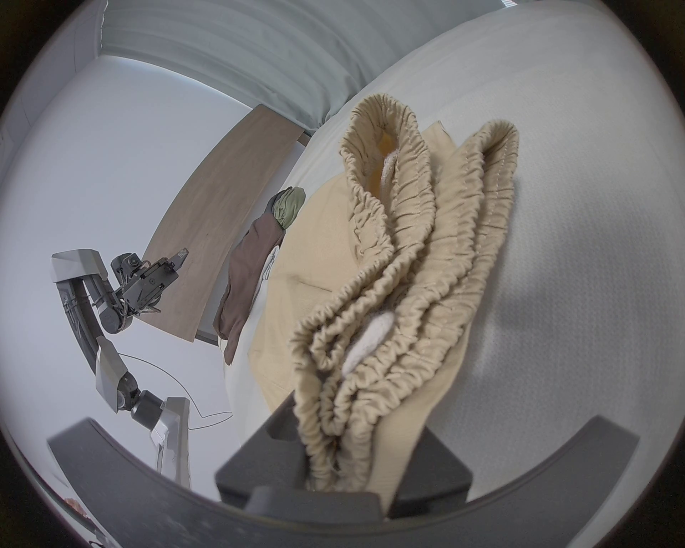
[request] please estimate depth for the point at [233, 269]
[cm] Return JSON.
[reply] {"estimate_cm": 47.7}
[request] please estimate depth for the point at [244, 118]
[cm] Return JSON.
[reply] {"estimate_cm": 89.2}
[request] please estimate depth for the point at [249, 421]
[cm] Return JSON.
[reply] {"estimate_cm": 20.4}
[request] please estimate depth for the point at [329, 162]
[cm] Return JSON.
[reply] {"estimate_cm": 39.9}
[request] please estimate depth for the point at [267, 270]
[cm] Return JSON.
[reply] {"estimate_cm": 40.6}
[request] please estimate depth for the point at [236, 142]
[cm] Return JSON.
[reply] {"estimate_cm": 87.2}
